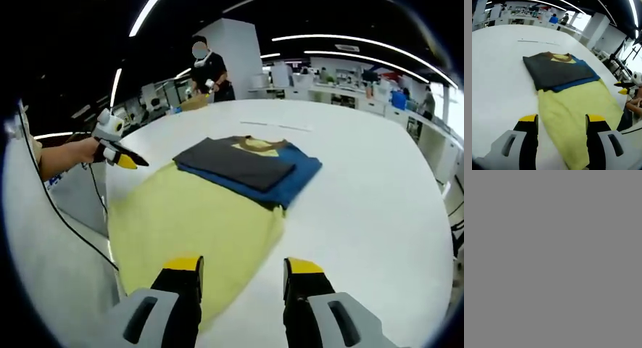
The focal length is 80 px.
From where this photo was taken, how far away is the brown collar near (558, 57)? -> 334 mm
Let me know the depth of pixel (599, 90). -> 303 mm
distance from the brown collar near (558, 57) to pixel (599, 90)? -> 246 mm
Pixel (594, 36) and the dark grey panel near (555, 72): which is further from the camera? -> pixel (594, 36)
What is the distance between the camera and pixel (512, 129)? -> 113 mm
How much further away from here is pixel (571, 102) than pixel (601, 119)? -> 124 mm
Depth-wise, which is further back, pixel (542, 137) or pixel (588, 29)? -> pixel (588, 29)
